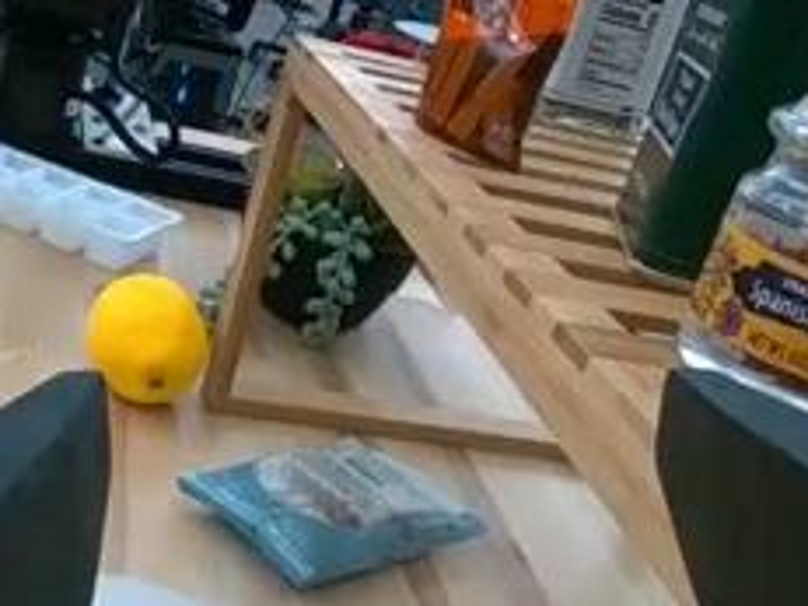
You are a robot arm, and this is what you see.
<question>Which direction of camera yaw, left or right, would take the lemon farther from the middle of the image?</question>
<answer>Right</answer>
<question>For a person standing where the camera is and facing the same way, which hand, left or right, is nearer to the lemon?</question>
<answer>Left</answer>
